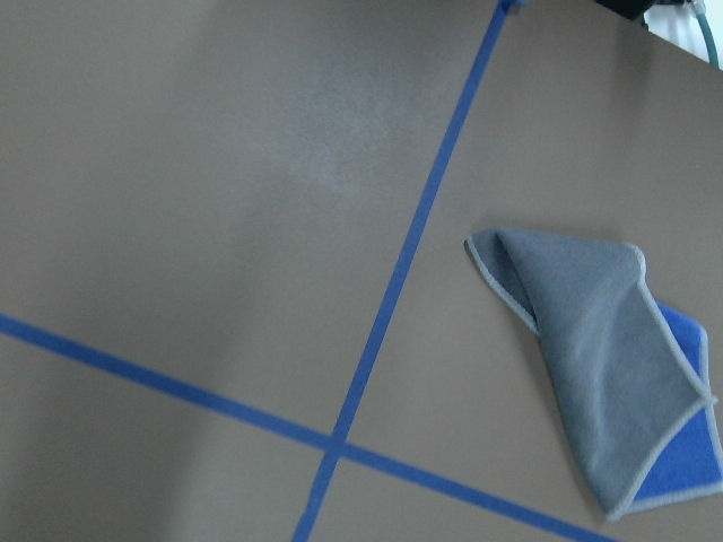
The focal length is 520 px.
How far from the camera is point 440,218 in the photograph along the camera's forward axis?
382 mm

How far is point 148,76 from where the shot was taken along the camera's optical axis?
0.35 meters

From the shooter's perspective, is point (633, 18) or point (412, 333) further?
point (633, 18)

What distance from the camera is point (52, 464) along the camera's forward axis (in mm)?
309

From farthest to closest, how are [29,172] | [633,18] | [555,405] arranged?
[633,18] > [555,405] > [29,172]

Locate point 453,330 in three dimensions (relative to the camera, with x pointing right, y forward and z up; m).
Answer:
(0.065, 0.374, -0.044)

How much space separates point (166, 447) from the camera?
0.32 meters

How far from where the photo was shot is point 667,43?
44.8 cm

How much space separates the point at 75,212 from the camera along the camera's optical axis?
1.082 feet

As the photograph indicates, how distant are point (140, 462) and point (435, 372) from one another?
198 mm

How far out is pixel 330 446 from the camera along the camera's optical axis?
344mm

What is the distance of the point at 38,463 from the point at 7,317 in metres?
0.09

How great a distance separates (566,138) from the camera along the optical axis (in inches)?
16.29

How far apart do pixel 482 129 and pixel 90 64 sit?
278 mm

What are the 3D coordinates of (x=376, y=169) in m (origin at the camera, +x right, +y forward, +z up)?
(0.010, 0.376, 0.072)

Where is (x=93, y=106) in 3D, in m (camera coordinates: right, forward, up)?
(-0.176, 0.341, 0.106)

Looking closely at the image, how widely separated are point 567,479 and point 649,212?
21.9cm

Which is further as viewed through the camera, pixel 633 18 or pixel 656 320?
pixel 633 18

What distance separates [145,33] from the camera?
1.164ft

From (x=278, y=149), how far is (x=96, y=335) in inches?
6.63

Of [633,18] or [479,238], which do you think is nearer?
[479,238]

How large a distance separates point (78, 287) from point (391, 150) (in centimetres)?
22.7

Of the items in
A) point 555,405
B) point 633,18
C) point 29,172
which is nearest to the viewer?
point 29,172
